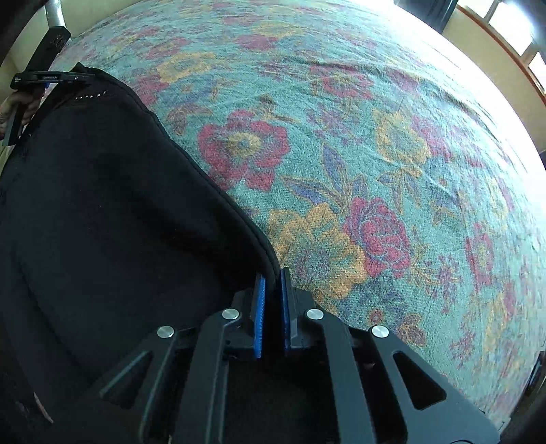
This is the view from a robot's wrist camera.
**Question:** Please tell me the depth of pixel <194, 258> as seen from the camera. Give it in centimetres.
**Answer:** Its depth is about 11.8 centimetres.

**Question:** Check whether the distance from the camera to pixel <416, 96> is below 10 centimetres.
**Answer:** no

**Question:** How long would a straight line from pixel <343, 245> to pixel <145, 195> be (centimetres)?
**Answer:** About 13.2 centimetres, straight-line.

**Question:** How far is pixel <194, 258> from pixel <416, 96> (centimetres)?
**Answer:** Around 28.4 centimetres, point to point.

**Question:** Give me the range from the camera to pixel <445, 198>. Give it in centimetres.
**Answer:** It's about 13.9 centimetres away.

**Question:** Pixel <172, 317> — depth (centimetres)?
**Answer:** About 10.6 centimetres from the camera.

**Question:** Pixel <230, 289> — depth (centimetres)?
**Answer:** It's about 11.5 centimetres away.

